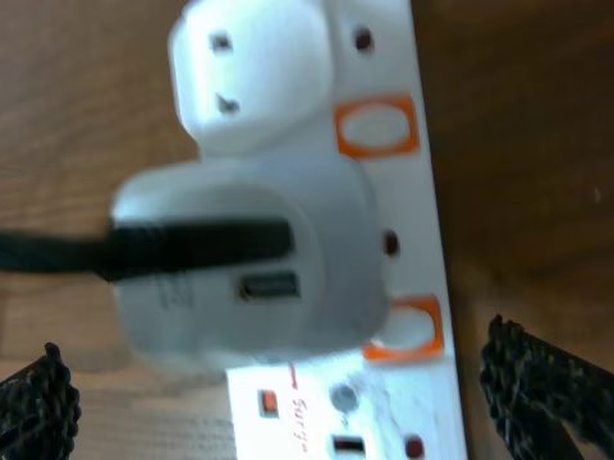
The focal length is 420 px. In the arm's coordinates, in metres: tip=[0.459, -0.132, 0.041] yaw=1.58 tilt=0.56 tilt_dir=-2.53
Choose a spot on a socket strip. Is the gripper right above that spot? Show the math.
Socket strip: at (402, 422)
Spot straight below the gripper: (262, 380)
Gap right in the picture ≈ 0.030 m
Gap up in the picture ≈ -0.017 m
Picture right, in the arm's axes = (cos(yaw), sin(yaw)) = (cos(1.58), sin(1.58)) = (-0.009, 1.000)
Picture up, in the arm's axes = (-sin(yaw), cos(yaw)) = (-1.000, -0.009)
Move = gap right * picture right + gap up * picture up = 0.030 * (-0.009, 1.000) + (-0.017) * (-1.000, -0.009) = (0.017, 0.030) m
Target = tip + move = (0.459, -0.132) + (0.017, 0.030) = (0.476, -0.102) m
Distance to move = sqrt(0.017^2 + 0.030^2) = 0.034 m
Lined up (within 0.02 m)? 0.034 >= 0.02, so no
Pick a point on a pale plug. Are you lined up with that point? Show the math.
Pale plug: at (241, 327)
Spot straight below the gripper: (262, 380)
Gap right in the picture ≈ -0.002 m
Gap up in the picture ≈ 0.013 m
Picture right, in the arm's axes = (cos(yaw), sin(yaw)) = (cos(1.58), sin(1.58)) = (-0.009, 1.000)
Picture up, in the arm's axes = (-sin(yaw), cos(yaw)) = (-1.000, -0.009)
Move = gap right * picture right + gap up * picture up = -0.002 * (-0.009, 1.000) + 0.013 * (-1.000, -0.009) = (-0.013, -0.002) m
Target = tip + move = (0.459, -0.132) + (-0.013, -0.002) = (0.446, -0.134) m
Distance to move = sqrt((-0.013)^2 + (-0.002)^2) = 0.013 m
Lined up (within 0.02 m)? 0.013 < 0.02, so yes
